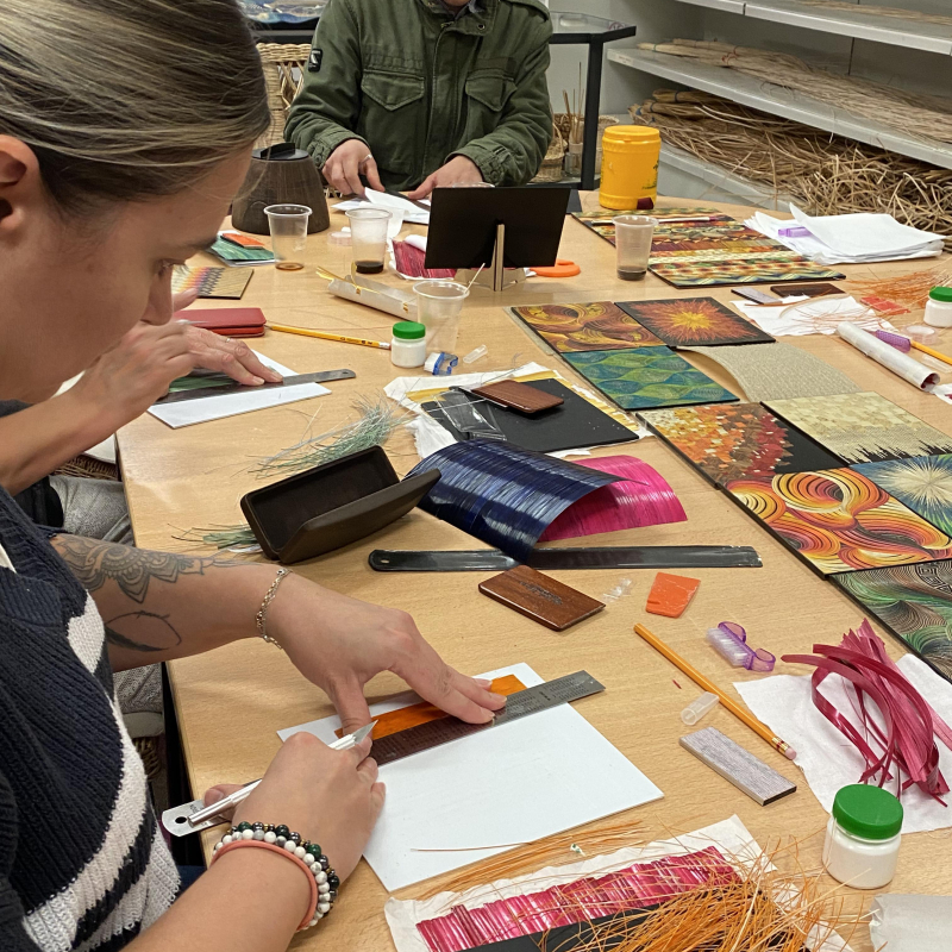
Pick the nearer of the orange rectangular piece seen at (430,711) and the black ruler seen at (569,559). -> the orange rectangular piece
What is the length of the orange rectangular piece seen at (430,711) at its widest or tallest, whichever is longer? Round it. -> around 13 cm
From this vantage point, how far off is the craft knife seen at (212,814)? Round it. -> around 101 cm
